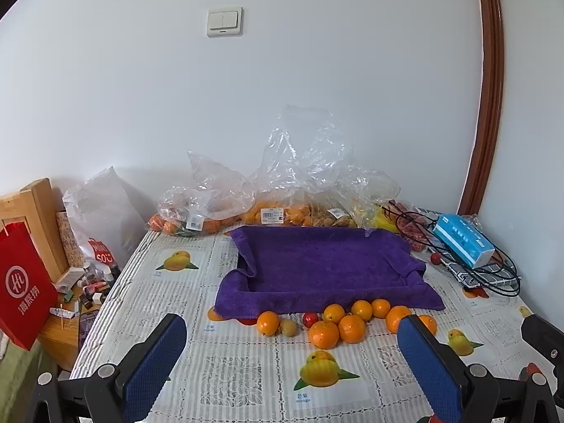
Tell me how wide the small orange at (323, 334) is. (in cm) Roughly is fine. Answer: 4 cm.
I want to know how far the small red fruit at (309, 319) is from the camera. (in cm) Roughly is fine. Answer: 36 cm.
Of the purple towel at (293, 269) and the large orange at (396, 311), which lies nearer to the camera? Answer: The large orange.
